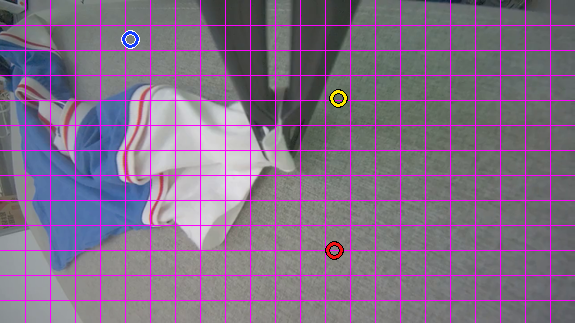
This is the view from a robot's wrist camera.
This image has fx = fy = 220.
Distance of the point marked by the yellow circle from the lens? I'd estimate 11.4 centimeters.
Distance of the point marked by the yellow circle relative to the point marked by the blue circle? Straight line: 22.0 centimeters.
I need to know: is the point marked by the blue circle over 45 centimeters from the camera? No.
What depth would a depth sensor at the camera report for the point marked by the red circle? It's roughly 11.2 centimeters from the lens.
